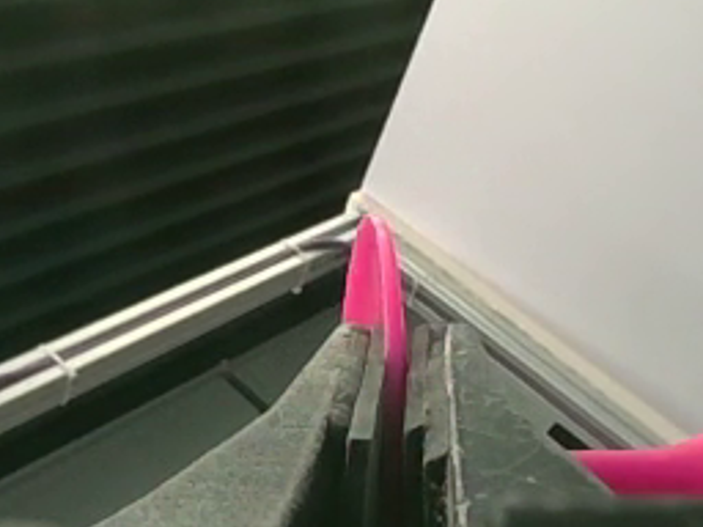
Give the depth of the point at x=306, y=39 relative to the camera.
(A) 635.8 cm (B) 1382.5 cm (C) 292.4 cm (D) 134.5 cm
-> C
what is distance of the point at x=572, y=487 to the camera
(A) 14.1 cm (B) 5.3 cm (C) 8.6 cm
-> C
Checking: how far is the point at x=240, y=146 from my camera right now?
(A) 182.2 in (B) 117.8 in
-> B
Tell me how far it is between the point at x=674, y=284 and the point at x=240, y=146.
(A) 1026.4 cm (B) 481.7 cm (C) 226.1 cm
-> C
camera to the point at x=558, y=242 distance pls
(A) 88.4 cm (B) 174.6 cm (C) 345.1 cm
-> A
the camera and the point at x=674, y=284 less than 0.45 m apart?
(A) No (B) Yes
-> A
